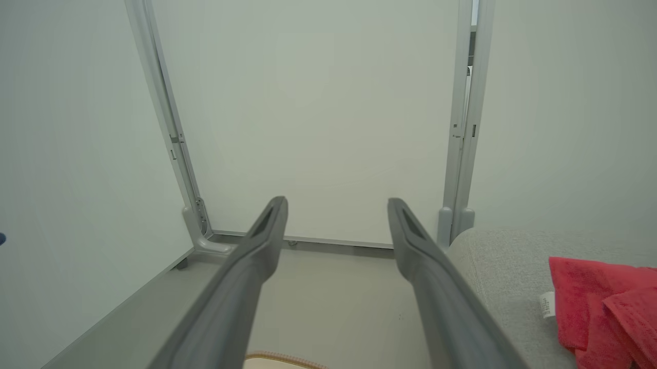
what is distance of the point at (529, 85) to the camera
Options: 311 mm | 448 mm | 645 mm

645 mm

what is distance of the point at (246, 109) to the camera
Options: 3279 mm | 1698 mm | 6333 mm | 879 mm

879 mm

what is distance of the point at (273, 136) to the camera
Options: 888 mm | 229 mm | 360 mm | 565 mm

888 mm

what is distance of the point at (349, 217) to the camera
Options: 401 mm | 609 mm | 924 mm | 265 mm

924 mm

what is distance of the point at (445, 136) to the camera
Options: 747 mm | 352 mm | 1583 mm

747 mm

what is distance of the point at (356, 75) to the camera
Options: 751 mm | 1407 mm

751 mm

